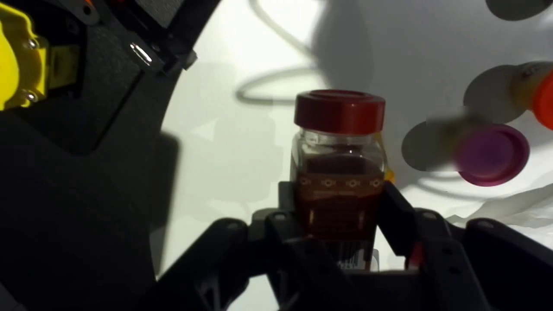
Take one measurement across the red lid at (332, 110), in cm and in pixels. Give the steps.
Actual size ≈ 4.1 cm
Endpoints: (295, 108), (383, 115)
Size in the image = sqrt((383 - 295)^2 + (115 - 108)^2) = 88 px
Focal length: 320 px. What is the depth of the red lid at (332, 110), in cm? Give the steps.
Depth = focal length * actual size / size in the image = 320 * 4.1 / 88 = 14.9 cm
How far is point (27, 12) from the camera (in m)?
0.256
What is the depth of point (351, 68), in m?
0.282
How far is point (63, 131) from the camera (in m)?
0.344
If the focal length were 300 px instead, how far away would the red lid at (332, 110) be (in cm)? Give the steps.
Depth = focal length * actual size / size in the image = 300 * 4.1 / 88 = 14.0 cm
